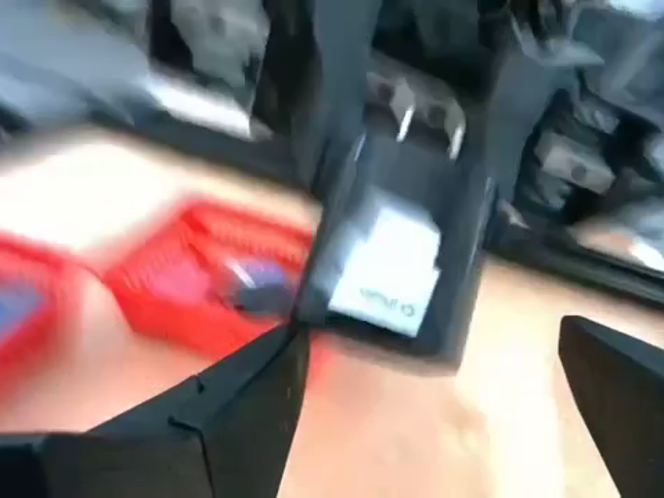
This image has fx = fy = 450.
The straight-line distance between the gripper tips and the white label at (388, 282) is 2 centimeters.
